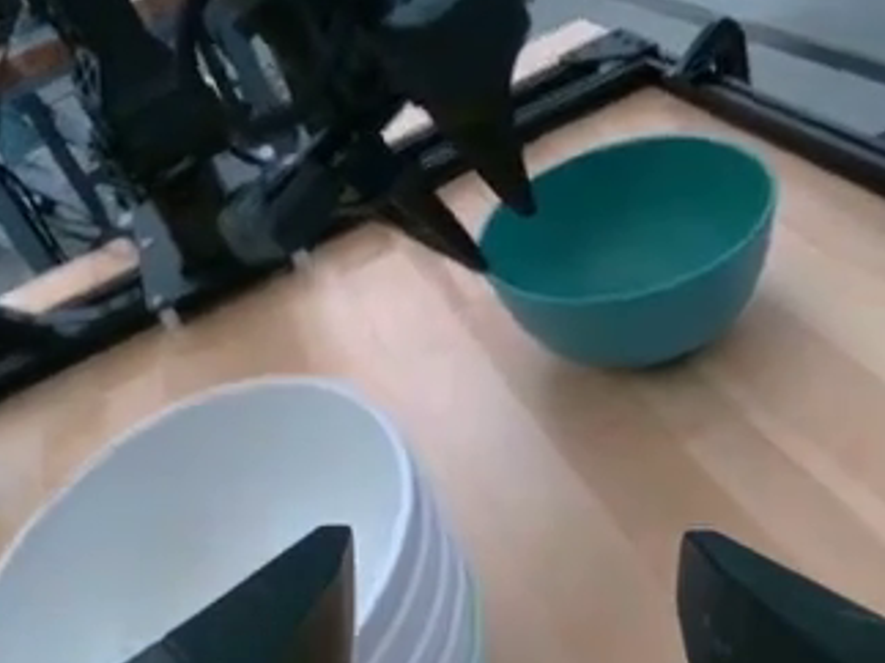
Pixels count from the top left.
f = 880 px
<question>If the two vertical halves of the frame changed places, would the bright turquoise smooth bowl near (576, 258) be found to the left of the centre line?
A. yes
B. no</question>
<answer>A</answer>
<question>Would someone who claims the white round smooth bowl near (267, 458) lies left of the image centre be mistaken?
A. yes
B. no</question>
<answer>B</answer>
<question>With pixel x increasing to the right, is the bright turquoise smooth bowl near (576, 258)'s x-coordinate minus the image centre's x positive or negative?
A. positive
B. negative</question>
<answer>A</answer>
